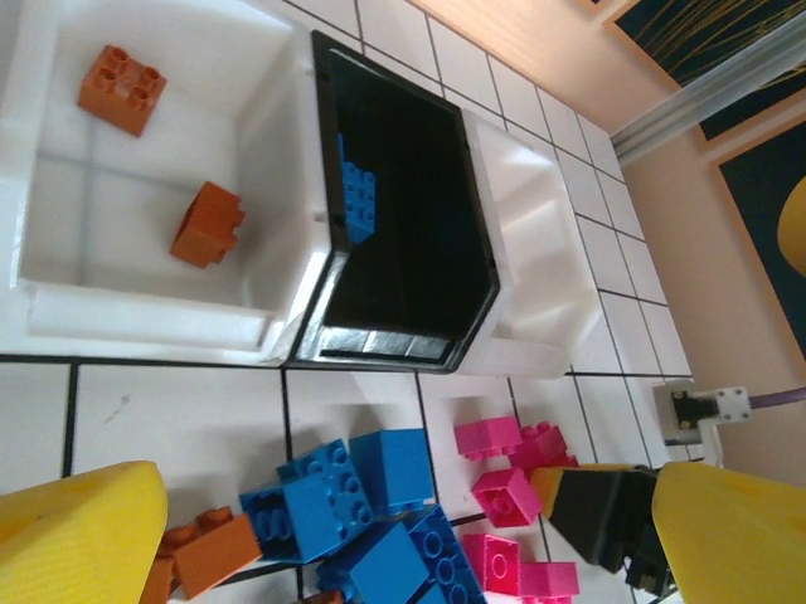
**Question:** Quick check: fingertips to the black tray near (403,140), along the approach axis, how far, in centimeters? Roughly is fine. Spell it out.
**Answer:** Thirty centimetres.

**Question:** Quick check: fingertips to the white tray near (529,189), along the approach axis, how far, in centimeters? Roughly is fine. Spell it out.
**Answer:** Thirty-five centimetres.

**Question:** Tell me the horizontal and vertical moves to align the end effector with the black tray near (403,140). Give it in centimeters. Roughly is fine. Spell it out.
**Answer:** Left by zero centimetres; up by two centimetres.

**Question:** Compared with the jaws, is the white tray near (529,189) on the left or the right?
**Answer:** Right.

